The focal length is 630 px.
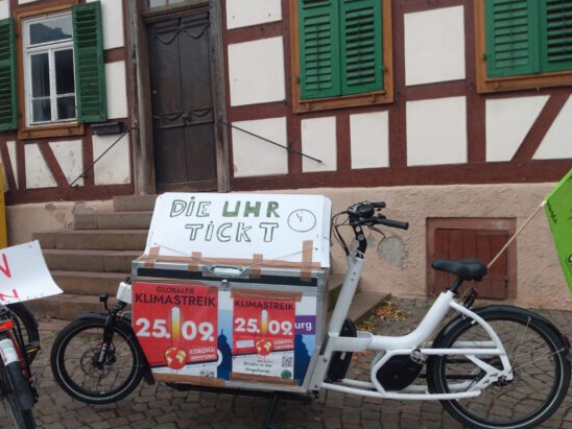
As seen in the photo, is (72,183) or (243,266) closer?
(243,266)

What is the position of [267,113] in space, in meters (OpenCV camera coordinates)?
(-0.20, -1.10, 6.80)

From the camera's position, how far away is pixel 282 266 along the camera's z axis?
3076mm

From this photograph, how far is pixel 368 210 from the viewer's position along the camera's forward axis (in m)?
3.28

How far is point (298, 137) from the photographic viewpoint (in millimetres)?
6700

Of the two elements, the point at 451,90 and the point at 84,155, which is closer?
the point at 451,90

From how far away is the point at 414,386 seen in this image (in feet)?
10.9

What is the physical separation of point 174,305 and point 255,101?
13.3 ft

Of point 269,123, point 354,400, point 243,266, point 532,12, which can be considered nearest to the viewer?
point 243,266

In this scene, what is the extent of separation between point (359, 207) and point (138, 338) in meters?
1.35

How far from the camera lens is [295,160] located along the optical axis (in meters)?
6.72

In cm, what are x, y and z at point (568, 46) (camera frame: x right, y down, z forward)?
(248, -148, 565)

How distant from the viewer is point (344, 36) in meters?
6.42

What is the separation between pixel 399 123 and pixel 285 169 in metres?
1.29

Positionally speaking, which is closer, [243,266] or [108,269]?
[243,266]

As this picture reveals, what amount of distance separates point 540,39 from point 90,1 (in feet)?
17.0

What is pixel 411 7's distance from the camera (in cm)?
620

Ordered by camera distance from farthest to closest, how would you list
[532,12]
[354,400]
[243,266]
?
[532,12] > [354,400] > [243,266]

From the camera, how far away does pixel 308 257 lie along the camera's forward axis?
3085 millimetres

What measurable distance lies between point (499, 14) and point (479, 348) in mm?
3786

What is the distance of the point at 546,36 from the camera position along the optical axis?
225 inches

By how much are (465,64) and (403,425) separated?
12.7ft

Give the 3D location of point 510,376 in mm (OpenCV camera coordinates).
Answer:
(1130, 815, 3189)
